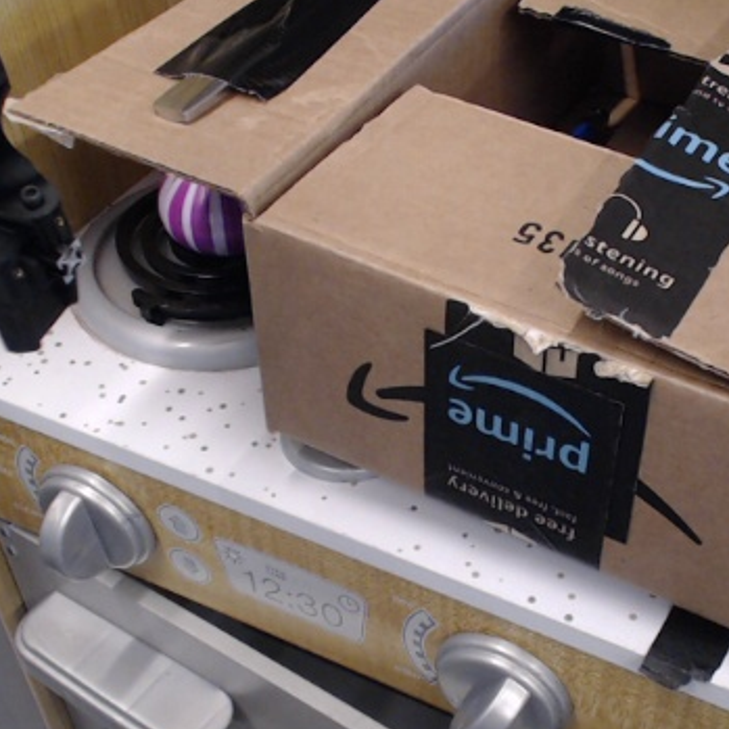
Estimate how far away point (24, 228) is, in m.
0.346
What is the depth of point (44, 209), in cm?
33.2
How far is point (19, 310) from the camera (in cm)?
36.2
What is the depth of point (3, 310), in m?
0.365
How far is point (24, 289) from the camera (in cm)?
35.6
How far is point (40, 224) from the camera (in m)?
0.339
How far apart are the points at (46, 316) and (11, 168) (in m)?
0.059
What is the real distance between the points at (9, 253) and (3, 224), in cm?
0.8
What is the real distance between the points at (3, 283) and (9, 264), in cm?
0.7
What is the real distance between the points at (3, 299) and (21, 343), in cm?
2.5
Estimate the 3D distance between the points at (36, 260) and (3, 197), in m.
0.022
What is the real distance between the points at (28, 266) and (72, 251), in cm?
1.4
